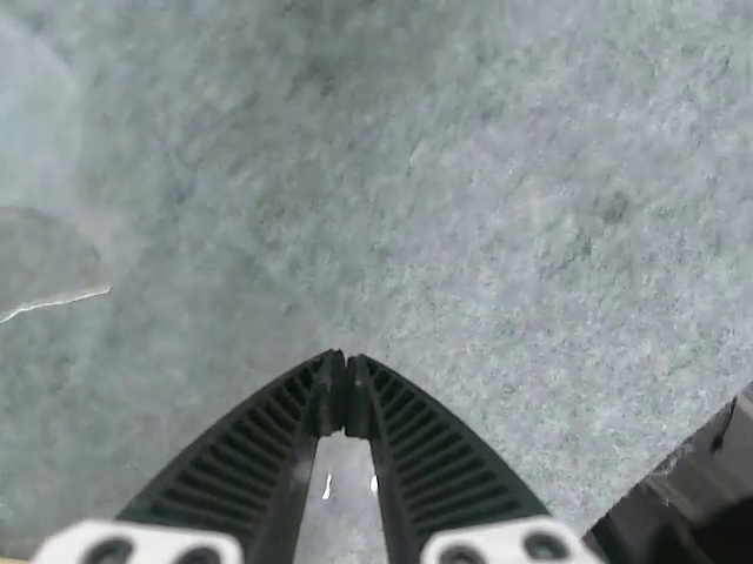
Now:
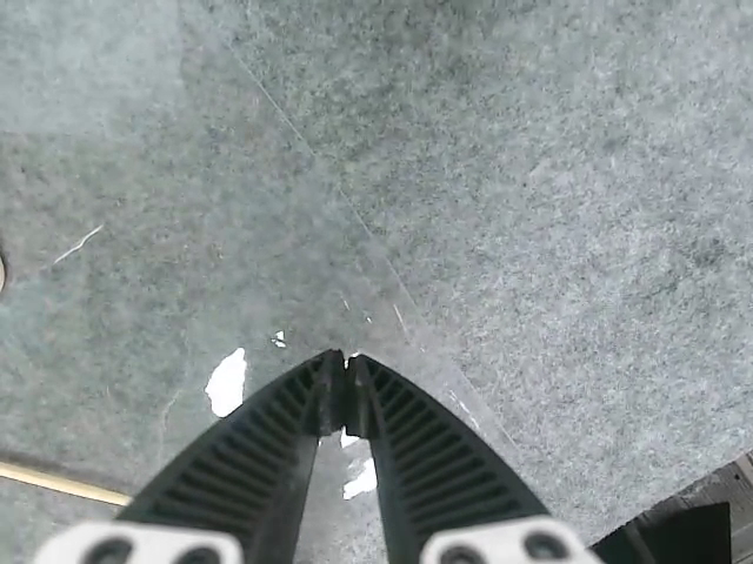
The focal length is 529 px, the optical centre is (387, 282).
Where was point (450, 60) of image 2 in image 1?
[308, 60]
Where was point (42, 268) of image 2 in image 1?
out of view
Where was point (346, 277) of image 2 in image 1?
[251, 300]
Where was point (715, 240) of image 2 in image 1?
[618, 193]
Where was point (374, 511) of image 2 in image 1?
[333, 546]
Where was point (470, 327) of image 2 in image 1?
[388, 329]
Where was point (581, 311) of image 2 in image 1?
[499, 293]
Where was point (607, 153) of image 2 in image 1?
[485, 123]
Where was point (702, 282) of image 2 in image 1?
[616, 241]
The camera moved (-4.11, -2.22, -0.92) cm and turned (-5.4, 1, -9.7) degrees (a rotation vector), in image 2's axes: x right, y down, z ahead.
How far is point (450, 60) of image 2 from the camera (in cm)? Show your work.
Match in image 1: (308, 60)
Lens distortion: small
Corrected for the turn = (308, 60) rotated by (5.4, -1, 9.7) degrees = (339, -13)
Parallax in x = 339 − 450 = -111 px
Pixels from centre = 339 − 387 = -48 px
Depth = (focal length × move right − pixels from centre × move ahead) ÷ parallax = (529 × (-4.11) − (-48) × (-0.92)) ÷ (-111) = (-2174.19 − 44.16) ÷ (-111) = -2218.35 ÷ (-111) = 20.0 cm
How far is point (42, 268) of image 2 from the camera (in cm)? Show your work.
Match in image 1: out of view, so can't triangulate
Estimated depth ≈ 22.4 cm
